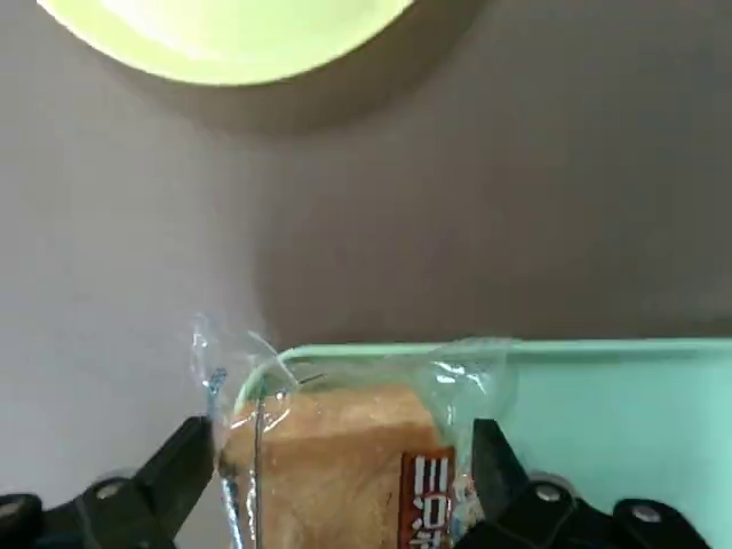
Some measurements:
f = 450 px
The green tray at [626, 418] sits 12.3 centimetres from the gripper's fingertips.
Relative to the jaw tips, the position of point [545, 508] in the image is lower.
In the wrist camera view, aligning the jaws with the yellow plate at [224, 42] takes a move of 4.6 centimetres left and 13.8 centimetres up.
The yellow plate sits 16.6 centimetres from the camera.
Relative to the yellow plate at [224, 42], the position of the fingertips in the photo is lower.
